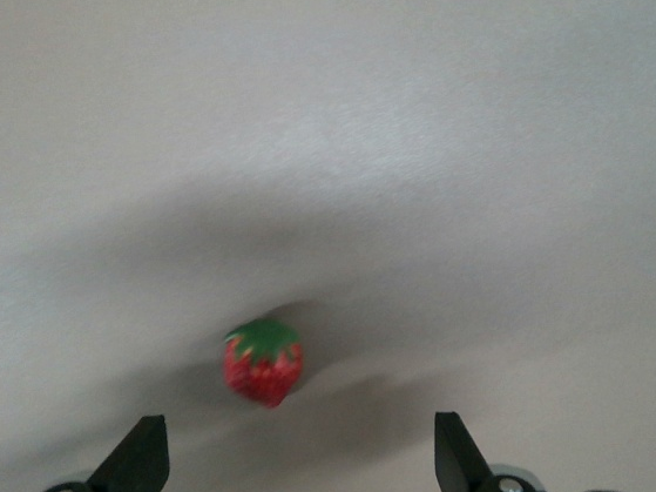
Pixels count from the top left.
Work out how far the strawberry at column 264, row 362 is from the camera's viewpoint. Estimated at 17.2 cm.
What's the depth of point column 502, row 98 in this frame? 18.2 cm.
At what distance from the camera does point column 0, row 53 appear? 17.3 cm, roughly.
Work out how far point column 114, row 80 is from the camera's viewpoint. About 17.6 cm from the camera.
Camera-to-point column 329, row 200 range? Estimated at 18.4 cm.
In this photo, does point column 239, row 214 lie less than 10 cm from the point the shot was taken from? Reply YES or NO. NO
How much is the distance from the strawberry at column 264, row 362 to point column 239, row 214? Straight line: 5.9 cm.
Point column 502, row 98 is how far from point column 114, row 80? Best guess: 15.3 cm.
